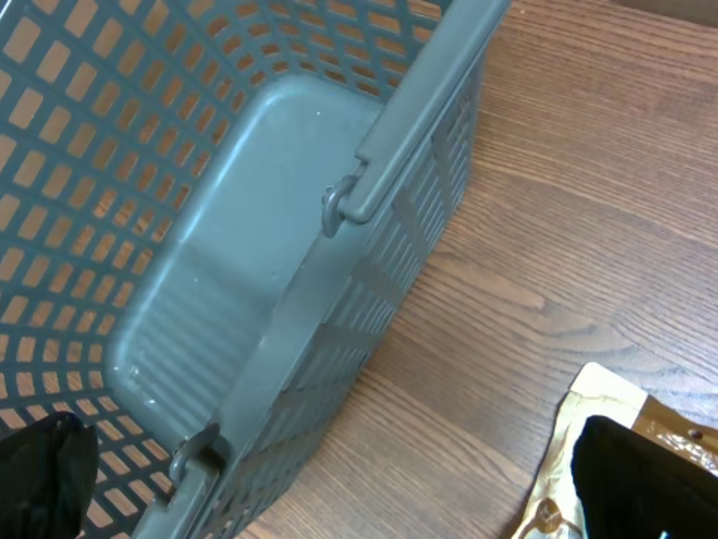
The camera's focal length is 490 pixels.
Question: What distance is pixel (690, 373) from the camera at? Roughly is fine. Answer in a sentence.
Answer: Looking through the camera, pixel (690, 373) is about 363 mm away.

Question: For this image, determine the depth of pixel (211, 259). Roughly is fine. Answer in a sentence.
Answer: Measured from the camera, pixel (211, 259) is 462 mm away.

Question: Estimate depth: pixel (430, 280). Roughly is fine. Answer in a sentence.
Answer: Pixel (430, 280) has a depth from the camera of 426 mm.

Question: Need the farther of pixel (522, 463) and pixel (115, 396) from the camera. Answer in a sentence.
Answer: Of the pair pixel (522, 463) and pixel (115, 396), the one farther out is pixel (115, 396).

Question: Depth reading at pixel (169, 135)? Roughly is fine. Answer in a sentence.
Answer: Relative to the camera, pixel (169, 135) sits at a depth of 413 mm.

